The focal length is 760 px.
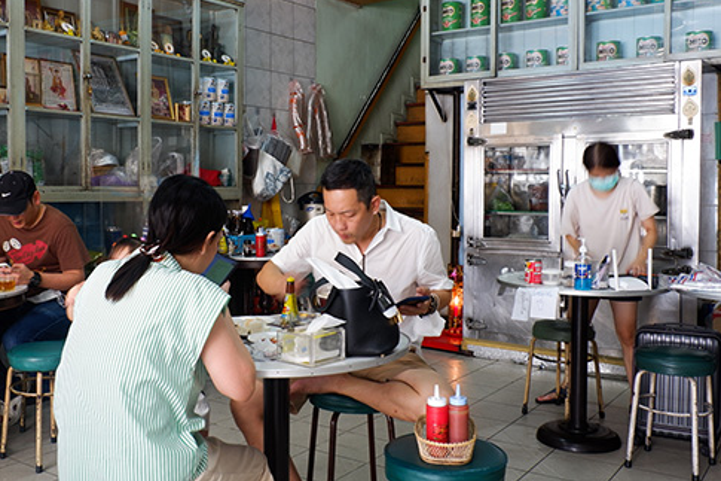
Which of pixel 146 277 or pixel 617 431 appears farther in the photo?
pixel 617 431

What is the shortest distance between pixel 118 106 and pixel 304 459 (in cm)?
291

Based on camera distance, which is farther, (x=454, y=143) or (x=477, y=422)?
(x=454, y=143)

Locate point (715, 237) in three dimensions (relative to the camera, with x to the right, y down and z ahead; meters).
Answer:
(2.63, -0.03, 5.86)

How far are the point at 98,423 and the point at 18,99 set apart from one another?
3425 millimetres

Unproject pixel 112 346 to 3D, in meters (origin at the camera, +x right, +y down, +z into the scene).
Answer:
(-0.63, 0.27, 1.88)

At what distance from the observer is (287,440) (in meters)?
2.57

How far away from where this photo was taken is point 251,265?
573cm

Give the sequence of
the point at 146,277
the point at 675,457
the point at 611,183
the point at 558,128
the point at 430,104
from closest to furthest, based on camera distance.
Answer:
the point at 146,277 → the point at 675,457 → the point at 611,183 → the point at 558,128 → the point at 430,104

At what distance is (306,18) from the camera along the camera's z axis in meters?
7.40

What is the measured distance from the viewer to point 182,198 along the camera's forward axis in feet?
6.75

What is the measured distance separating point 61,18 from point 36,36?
0.84ft

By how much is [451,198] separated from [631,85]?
2.02 meters

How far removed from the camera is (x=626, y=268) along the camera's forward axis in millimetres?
5124

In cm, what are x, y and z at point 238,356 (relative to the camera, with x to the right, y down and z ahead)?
(-32, 30, 197)

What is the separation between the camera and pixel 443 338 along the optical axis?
22.7 feet

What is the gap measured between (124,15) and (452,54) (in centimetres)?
293

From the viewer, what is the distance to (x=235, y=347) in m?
1.98

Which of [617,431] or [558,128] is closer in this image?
[617,431]

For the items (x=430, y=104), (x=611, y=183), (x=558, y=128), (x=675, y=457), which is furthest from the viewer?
(x=430, y=104)

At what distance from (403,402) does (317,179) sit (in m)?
4.87

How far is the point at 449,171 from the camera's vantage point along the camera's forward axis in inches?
283

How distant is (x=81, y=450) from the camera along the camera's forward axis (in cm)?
194
